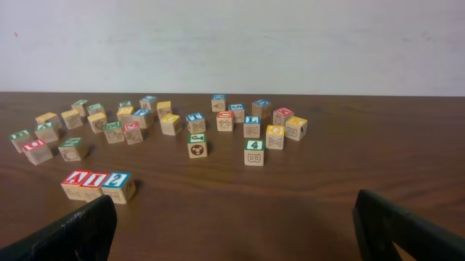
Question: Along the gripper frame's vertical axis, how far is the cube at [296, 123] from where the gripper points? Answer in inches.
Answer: down 3.7 inches

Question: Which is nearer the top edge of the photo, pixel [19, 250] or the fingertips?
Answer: the fingertips

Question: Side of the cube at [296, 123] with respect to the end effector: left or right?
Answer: right

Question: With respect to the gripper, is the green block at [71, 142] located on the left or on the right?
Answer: left

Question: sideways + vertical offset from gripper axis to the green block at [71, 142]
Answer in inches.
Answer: left 10.8 inches and down 4.6 inches

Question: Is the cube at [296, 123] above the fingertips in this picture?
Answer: yes

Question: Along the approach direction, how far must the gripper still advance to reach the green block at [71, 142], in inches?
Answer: about 11.1 inches

